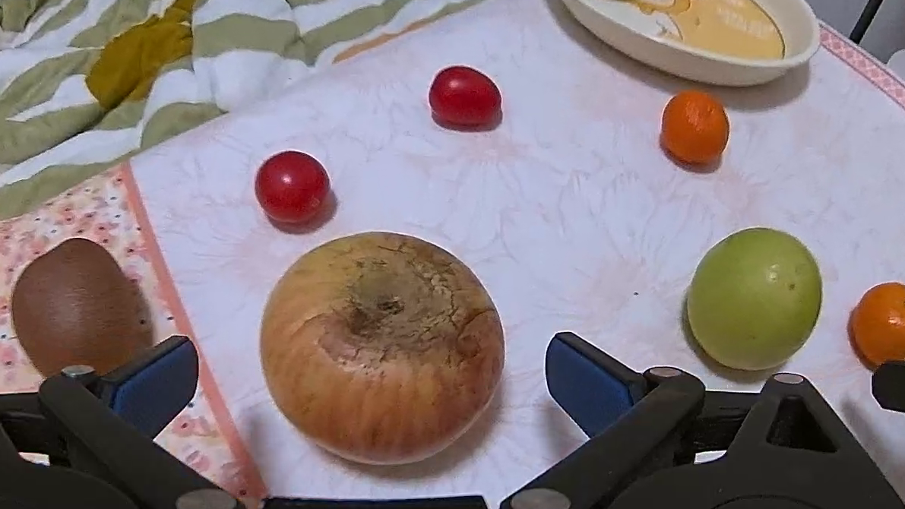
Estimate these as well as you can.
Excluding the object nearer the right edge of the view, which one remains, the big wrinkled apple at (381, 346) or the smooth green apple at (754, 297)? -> the big wrinkled apple
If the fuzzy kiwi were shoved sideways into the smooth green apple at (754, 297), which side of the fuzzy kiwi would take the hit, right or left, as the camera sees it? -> right
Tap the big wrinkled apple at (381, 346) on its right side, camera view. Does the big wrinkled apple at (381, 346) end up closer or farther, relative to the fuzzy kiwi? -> closer
